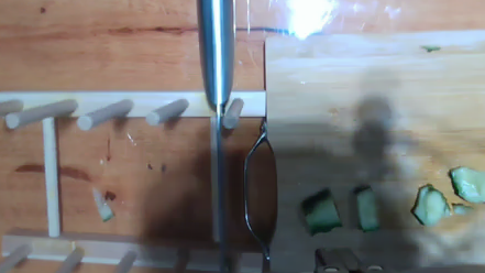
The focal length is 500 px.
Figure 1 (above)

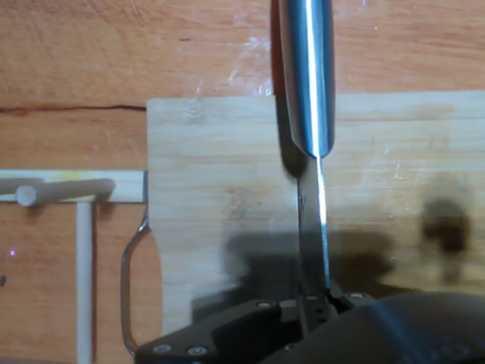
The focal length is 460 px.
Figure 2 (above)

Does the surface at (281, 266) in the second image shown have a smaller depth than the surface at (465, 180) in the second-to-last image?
yes

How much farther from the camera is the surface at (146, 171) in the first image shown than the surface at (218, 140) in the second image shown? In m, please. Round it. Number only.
0.14

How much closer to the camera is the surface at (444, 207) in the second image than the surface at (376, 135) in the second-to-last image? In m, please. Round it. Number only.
0.11

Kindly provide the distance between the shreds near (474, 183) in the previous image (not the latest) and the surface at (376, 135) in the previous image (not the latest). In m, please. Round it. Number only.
0.08

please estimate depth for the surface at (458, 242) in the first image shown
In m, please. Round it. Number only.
0.39

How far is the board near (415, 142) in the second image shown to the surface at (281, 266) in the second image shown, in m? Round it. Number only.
0.11

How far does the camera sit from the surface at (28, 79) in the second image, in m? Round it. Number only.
0.30

